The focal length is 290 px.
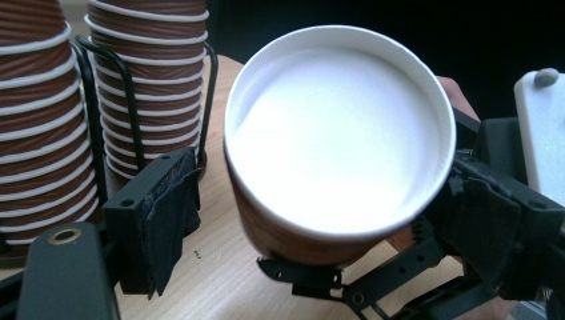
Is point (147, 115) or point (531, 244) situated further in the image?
point (147, 115)

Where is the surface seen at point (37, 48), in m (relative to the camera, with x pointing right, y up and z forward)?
(-0.123, 0.056, 0.145)

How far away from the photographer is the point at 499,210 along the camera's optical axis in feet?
0.222

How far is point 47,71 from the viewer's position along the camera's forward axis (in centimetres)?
15.3

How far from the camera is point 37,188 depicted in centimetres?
17.6

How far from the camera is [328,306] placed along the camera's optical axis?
0.217m

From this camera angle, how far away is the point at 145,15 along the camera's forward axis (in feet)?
0.622

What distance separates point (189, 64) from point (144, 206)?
0.605ft

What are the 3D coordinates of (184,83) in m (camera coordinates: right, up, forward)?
(-0.078, 0.061, 0.231)

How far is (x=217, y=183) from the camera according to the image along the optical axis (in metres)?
0.302

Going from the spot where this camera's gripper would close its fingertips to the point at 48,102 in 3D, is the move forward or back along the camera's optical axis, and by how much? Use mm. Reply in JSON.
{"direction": "forward", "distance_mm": 46}

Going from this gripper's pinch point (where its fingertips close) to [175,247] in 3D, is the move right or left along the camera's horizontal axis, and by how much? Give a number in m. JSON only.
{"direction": "left", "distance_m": 0.044}

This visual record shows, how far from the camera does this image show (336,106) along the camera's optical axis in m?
0.105

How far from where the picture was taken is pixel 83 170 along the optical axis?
20.0cm

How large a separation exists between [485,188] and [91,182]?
0.241 m

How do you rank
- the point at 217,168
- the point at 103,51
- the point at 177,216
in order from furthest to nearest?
the point at 217,168
the point at 103,51
the point at 177,216

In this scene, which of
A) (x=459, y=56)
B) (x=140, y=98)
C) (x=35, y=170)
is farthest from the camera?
(x=459, y=56)

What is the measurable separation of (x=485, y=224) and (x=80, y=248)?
0.094 metres

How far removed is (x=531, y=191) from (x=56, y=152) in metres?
0.224

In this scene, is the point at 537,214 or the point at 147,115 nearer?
the point at 537,214

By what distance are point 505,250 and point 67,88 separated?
8.45 inches

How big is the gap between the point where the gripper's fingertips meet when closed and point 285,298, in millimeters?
141

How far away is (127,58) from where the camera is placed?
0.660ft

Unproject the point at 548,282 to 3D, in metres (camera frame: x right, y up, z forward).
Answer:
(0.058, -0.026, 0.062)

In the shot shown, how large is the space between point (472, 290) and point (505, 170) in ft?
0.161

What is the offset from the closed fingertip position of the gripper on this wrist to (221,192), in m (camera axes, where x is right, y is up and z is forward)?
(-0.071, -0.027, 0.180)

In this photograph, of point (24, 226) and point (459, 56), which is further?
point (459, 56)
